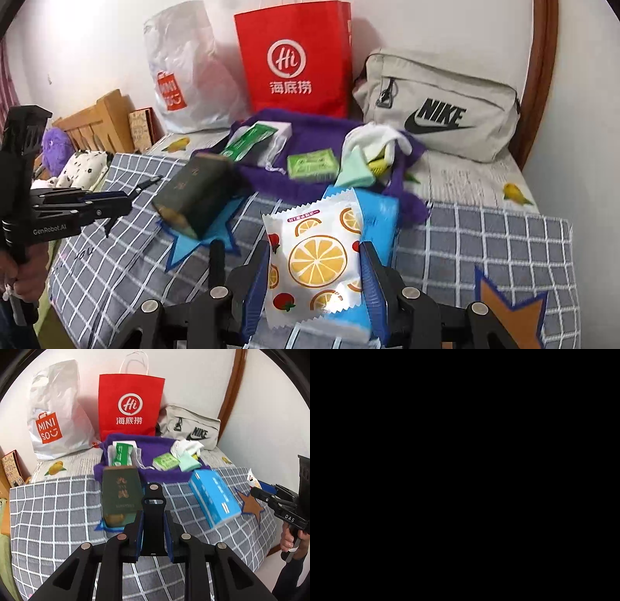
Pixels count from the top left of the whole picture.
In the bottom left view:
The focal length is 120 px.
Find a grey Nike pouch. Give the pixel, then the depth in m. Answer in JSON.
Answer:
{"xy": [192, 426], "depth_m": 0.455}

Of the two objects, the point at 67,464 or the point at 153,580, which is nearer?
the point at 153,580

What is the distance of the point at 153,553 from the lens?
9.9 cm

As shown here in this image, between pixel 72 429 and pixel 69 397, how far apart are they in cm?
10.4

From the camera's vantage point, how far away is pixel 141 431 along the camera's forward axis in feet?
1.436

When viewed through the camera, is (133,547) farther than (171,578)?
No

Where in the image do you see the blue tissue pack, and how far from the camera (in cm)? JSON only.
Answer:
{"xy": [215, 496], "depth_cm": 25.5}

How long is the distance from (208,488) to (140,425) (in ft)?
1.099

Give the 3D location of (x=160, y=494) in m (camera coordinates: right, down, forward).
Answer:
(0.009, 0.012, 0.132)

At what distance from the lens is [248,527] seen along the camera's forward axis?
25.3 centimetres

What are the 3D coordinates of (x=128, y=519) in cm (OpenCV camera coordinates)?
(-4.4, 6.5, 20.6)

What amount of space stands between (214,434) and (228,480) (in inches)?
10.32

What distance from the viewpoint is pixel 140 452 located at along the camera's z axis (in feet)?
1.220

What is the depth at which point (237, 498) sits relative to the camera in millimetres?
347

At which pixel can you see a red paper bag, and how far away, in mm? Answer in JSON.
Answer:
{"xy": [129, 407], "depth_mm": 351}

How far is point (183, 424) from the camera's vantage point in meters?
0.450

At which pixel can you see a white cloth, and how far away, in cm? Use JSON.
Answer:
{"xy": [186, 447], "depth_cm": 36.8}

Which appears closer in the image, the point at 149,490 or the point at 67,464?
the point at 149,490

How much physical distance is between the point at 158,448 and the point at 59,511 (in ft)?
1.277

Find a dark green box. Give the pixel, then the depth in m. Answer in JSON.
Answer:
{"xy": [121, 496], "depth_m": 0.206}

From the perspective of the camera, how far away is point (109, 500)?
197 mm

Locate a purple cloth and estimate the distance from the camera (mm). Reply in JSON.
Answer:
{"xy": [155, 446], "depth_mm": 450}

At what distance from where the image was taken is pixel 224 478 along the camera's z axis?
0.397 meters
